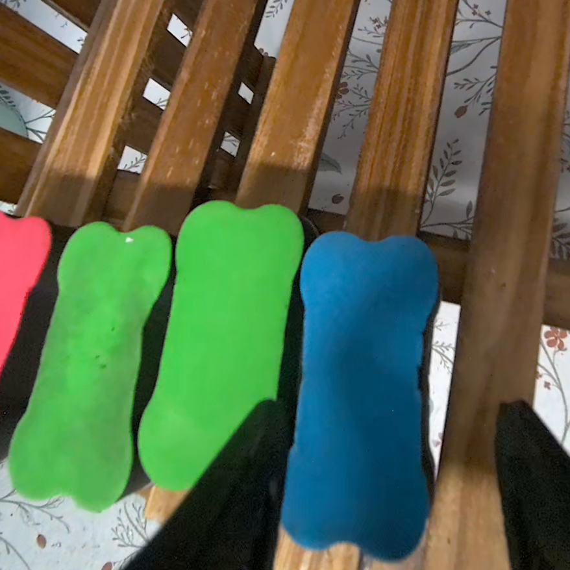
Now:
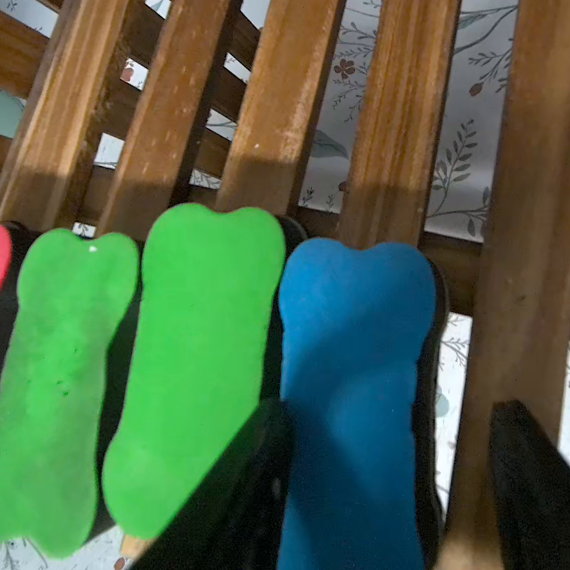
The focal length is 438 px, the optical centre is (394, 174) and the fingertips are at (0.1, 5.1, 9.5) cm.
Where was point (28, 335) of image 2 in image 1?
[68, 316]
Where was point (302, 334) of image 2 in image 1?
[320, 312]
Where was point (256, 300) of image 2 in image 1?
[279, 283]
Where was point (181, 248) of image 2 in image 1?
[211, 239]
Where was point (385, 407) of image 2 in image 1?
[394, 371]
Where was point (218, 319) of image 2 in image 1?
[245, 300]
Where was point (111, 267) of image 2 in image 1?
[146, 256]
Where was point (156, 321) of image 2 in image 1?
[188, 301]
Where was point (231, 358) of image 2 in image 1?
[256, 332]
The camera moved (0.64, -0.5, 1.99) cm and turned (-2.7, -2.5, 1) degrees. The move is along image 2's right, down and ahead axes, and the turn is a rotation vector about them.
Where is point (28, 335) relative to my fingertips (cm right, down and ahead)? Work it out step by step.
Same point in image 1: (68, 316)
Lens distortion: small
With the camera's turn undone = (68, 316) rotated by (2.7, 2.5, -1) degrees = (103, 295)
Parallax in x = 103 - 28 = 75 px
Pixels from centre = 103 - 394 = -291 px
Depth = (focal length * move right - pixels from centre * move ahead) / parallax = (438 * 0.64 - (-291) * 1.99) / 75 = (280.32 - (-579.09)) / 75 = 859.41 / 75 = 11.5 cm
Right of the camera: about -9.6 cm
Down from the camera: about 4.0 cm
Offset = (right, down, depth) - fingertips = (-9.6, 4.0, 11.5) - (0.1, 5.1, 9.5) = (-9.7, -1.1, 2.0) cm
Between the fingers? no
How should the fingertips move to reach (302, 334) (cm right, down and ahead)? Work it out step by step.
Same point in image 1: (320, 312)
Lens distortion: small
With the camera's turn undone = (320, 312) rotated by (2.7, 2.5, -1) degrees = (343, 290)
Parallax in y = 290 - 334 = -44 px
Pixels from centre = 290 - 174 = 116 px
Depth = (focal length * move down - pixels from centre * move ahead) / parallax = (438 * (-0.5) - 116 * 1.99) / (-44) = (-219 - 230.84) / (-44) = -449.84 / (-44) = 10.2 cm
Right of the camera: about -2.2 cm
Down from the camera: about 3.5 cm
Offset = (right, down, depth) - fingertips = (-2.2, 3.5, 10.2) - (0.1, 5.1, 9.5) = (-2.3, -1.6, 0.7) cm
Between the fingers? maybe
